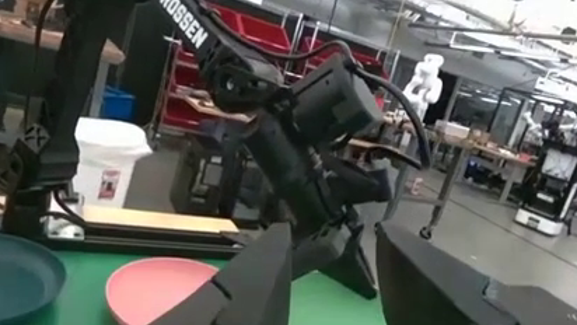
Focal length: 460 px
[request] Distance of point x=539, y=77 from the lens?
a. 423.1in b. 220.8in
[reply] b.
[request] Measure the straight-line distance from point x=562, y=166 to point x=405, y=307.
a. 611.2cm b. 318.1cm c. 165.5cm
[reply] a.
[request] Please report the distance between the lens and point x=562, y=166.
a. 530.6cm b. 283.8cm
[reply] a.
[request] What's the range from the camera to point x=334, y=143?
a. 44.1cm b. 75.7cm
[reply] a.
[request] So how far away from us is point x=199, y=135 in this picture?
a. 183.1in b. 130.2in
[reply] b.
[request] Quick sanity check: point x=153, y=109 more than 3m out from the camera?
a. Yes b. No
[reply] a.
